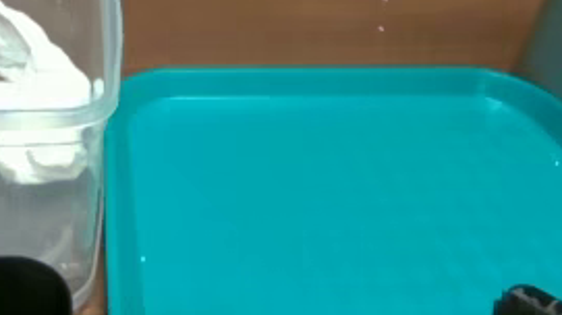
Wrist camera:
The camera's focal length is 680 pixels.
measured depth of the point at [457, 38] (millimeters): 583
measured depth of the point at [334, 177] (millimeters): 400
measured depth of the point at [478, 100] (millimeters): 493
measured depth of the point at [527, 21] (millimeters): 630
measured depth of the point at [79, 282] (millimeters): 298
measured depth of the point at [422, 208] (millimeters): 390
